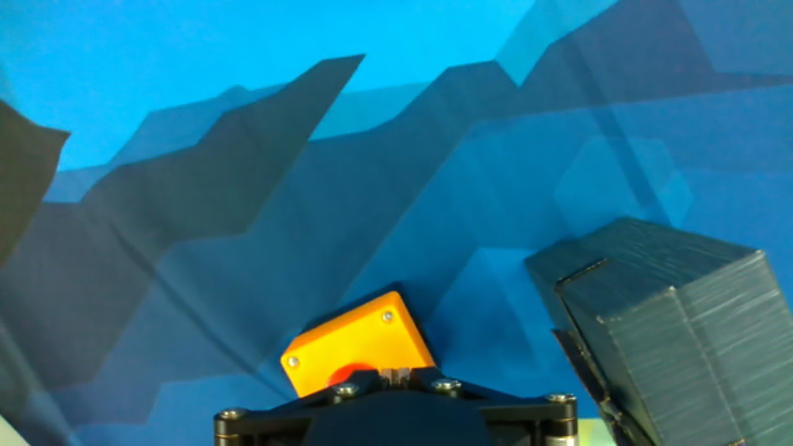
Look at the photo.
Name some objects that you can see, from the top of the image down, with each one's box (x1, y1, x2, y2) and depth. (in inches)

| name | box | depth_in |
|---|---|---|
| dark gray box | [527, 218, 793, 446] | 9.5 |
| yellow emergency stop box | [281, 291, 435, 398] | 13.4 |

